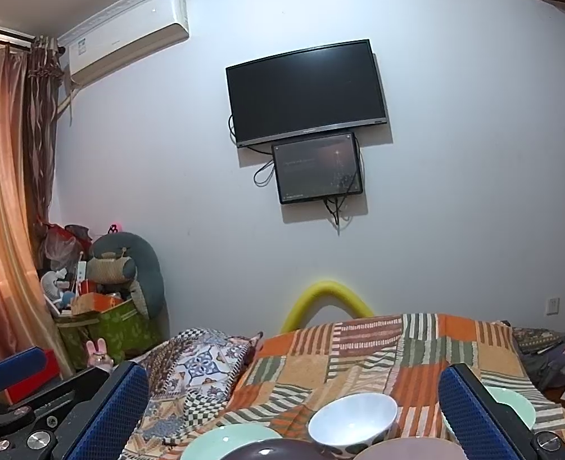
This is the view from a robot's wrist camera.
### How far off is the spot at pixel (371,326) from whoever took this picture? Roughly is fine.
0.94 m

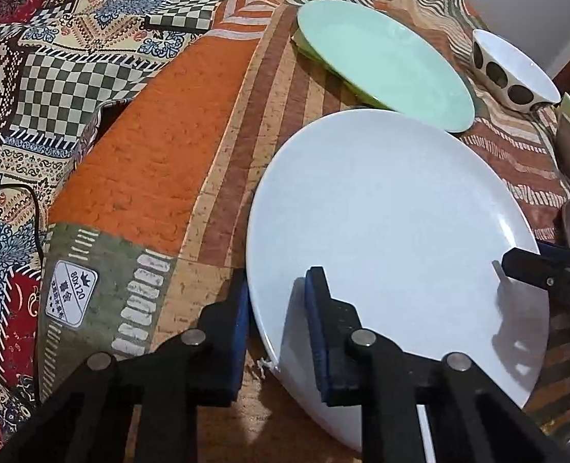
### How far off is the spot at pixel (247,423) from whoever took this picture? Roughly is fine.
0.10 m

